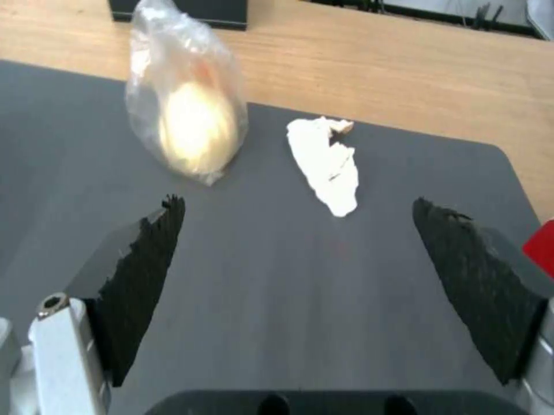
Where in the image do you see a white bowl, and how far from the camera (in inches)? Not in the image.
Where in the image can you see the crumpled white tissue? (x=329, y=167)
Give the depth of point (x=502, y=173) relative to the camera. Report lengths in inches. Number only. 12.7
